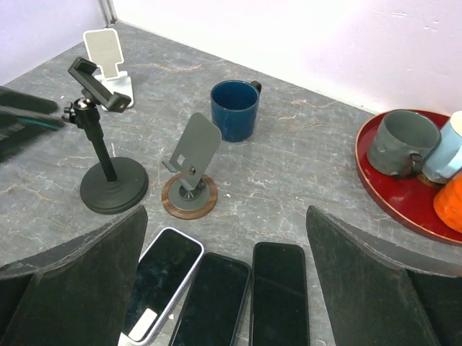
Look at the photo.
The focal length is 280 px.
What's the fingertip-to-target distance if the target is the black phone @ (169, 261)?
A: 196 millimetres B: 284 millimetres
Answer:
B
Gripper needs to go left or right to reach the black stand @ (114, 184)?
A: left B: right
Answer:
A
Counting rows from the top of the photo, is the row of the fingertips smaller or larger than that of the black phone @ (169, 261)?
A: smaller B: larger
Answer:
A
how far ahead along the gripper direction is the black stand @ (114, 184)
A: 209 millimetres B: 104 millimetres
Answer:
A
